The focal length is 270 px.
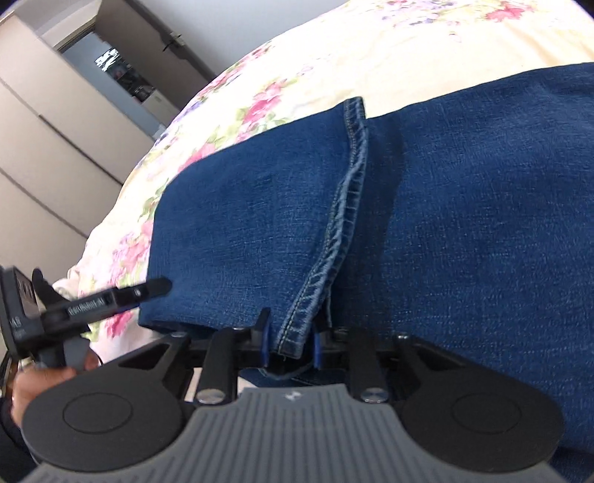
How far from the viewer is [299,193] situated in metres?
0.18

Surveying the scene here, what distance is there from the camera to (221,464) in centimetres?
3.7

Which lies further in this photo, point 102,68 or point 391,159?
point 102,68

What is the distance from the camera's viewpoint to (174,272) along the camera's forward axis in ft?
0.79

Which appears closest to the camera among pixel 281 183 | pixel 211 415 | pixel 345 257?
pixel 211 415

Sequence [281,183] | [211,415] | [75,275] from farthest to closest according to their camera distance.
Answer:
[75,275] > [281,183] > [211,415]

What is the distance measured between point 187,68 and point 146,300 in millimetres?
2335

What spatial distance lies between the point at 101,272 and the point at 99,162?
1306 mm

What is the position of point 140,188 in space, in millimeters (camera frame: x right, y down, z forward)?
(-404, -160, 647)

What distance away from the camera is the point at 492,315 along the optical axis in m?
0.10

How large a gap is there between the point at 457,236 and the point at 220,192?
18.1 centimetres

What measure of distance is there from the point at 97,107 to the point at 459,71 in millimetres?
1941

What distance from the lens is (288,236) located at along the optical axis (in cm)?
16.9

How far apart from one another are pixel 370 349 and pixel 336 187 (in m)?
0.12

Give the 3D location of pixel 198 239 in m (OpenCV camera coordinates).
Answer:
(-0.078, -0.008, 0.221)

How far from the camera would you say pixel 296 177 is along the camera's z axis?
0.612 feet

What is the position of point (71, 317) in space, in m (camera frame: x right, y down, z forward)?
(-0.204, 0.063, 0.189)

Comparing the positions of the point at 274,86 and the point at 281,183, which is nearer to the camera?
the point at 281,183

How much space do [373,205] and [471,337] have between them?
100 mm

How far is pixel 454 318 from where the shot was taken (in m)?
0.11

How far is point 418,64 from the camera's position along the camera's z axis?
0.832 feet

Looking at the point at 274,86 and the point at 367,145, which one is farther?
the point at 274,86

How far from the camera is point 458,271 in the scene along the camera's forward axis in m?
0.12
